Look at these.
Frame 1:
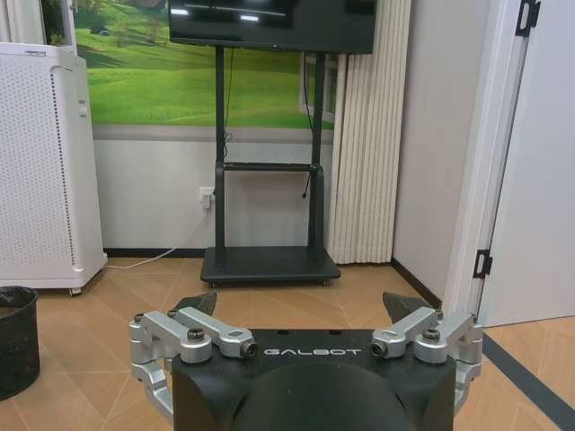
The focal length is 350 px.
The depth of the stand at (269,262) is 1.86 meters.
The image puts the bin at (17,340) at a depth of 1.00 meters.
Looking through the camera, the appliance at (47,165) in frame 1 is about 1.41 meters away.
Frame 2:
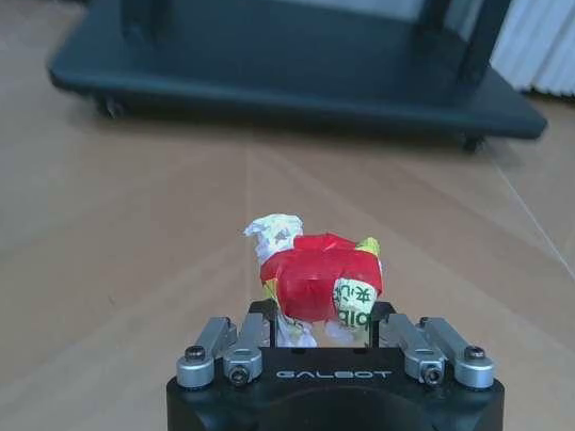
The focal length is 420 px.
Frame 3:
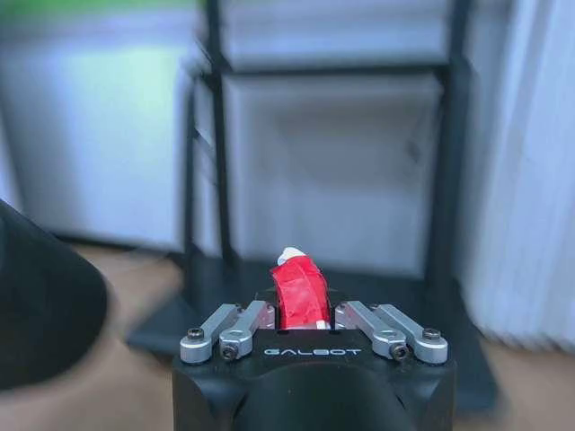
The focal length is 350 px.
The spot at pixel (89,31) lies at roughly 0.97 meters from the camera.
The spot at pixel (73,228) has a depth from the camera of 1.26 meters.
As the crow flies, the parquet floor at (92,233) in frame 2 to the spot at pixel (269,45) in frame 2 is 0.40 meters.
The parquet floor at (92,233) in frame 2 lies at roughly 0.42 meters from the camera.
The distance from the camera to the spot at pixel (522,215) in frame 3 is 0.67 meters.
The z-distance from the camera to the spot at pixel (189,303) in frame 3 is 0.74 meters.
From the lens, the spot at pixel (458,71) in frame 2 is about 0.68 meters away.
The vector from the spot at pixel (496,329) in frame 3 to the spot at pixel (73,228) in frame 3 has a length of 1.33 meters.
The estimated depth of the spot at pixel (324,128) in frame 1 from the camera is 1.99 meters.
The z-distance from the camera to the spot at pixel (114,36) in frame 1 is 1.78 meters.
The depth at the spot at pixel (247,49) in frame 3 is 0.84 meters.
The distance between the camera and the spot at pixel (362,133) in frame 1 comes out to 1.88 meters.
